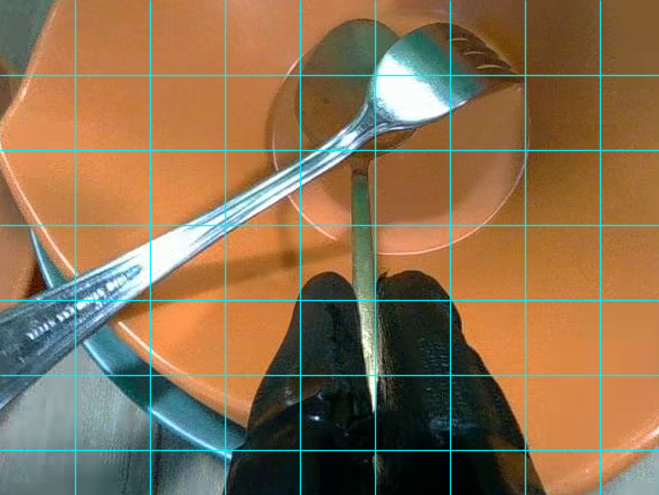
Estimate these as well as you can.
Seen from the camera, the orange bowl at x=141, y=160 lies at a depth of 15.2 centimeters.
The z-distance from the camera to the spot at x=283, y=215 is 15.4 centimeters.
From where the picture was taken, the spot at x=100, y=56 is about 14.7 centimeters away.
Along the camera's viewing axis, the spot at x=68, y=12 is 14.1 centimeters out.
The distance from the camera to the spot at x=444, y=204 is 14.9 centimeters.
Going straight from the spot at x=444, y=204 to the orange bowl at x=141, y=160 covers 10.2 centimeters.
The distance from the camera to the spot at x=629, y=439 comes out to 8.5 centimeters.
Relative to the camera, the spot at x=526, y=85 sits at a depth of 14.8 centimeters.
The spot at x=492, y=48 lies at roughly 15.0 centimeters from the camera.
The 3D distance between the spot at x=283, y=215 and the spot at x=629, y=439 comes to 11.0 centimeters.
